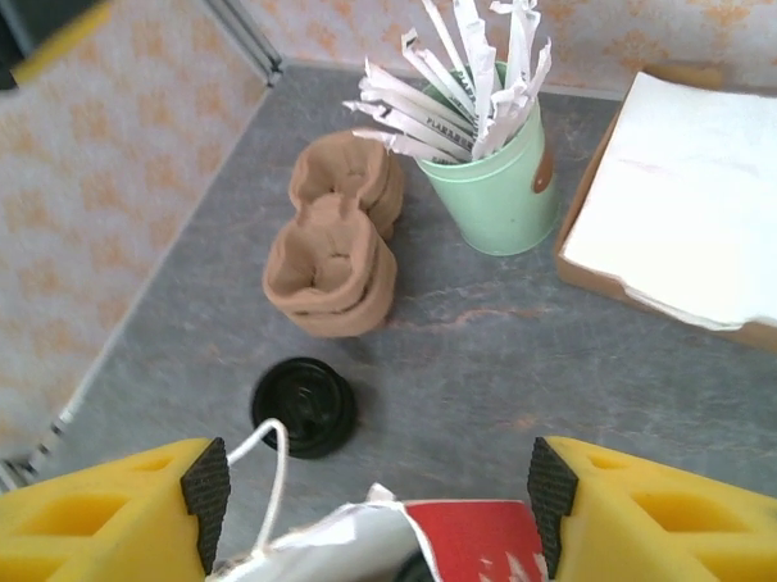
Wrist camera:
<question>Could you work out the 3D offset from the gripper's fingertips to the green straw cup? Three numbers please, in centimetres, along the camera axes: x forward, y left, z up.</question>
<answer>33.6, -10.3, 8.7</answer>
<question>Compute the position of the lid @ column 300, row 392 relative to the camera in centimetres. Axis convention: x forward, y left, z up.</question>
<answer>48.1, 7.2, -11.8</answer>
